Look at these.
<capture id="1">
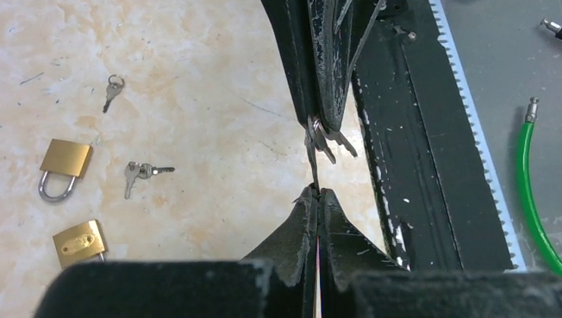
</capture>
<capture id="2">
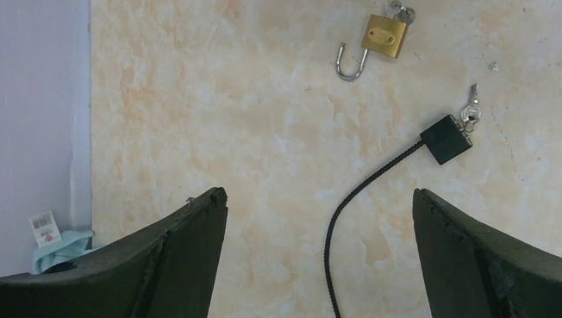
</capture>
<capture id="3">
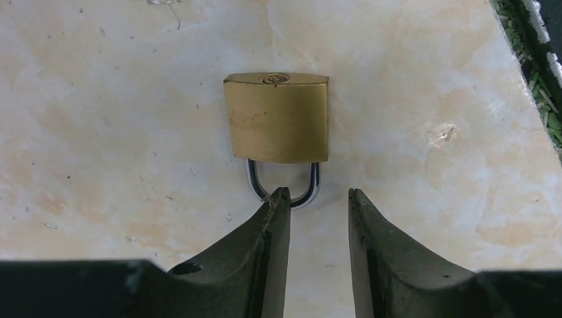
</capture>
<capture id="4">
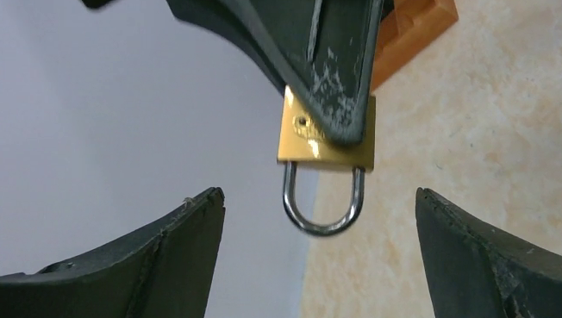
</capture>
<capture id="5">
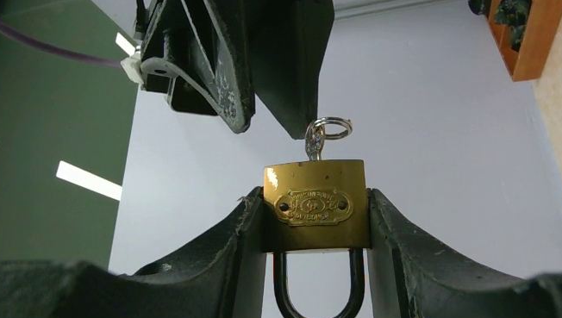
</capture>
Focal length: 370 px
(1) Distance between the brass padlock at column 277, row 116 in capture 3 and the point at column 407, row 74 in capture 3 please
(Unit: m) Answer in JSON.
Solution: {"result_m": 0.048}
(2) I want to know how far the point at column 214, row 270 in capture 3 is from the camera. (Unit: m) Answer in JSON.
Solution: {"result_m": 0.074}
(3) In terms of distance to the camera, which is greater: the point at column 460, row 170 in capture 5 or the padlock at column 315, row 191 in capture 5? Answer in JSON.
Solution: {"result": "point at column 460, row 170 in capture 5"}
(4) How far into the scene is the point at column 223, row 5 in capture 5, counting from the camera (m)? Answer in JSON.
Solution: {"result_m": 0.151}
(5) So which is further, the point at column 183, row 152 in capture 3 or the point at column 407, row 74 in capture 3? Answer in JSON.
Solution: {"result": "point at column 183, row 152 in capture 3"}
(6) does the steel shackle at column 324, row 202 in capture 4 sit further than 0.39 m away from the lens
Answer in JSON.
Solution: {"result": true}
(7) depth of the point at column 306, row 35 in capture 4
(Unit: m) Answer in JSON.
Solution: {"result_m": 0.141}
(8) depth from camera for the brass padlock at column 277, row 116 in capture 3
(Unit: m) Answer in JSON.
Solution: {"result_m": 0.131}
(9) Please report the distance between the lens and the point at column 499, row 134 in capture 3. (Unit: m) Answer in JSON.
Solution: {"result_m": 0.130}
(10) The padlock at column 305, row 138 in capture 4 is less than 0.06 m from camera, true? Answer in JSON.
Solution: {"result": false}
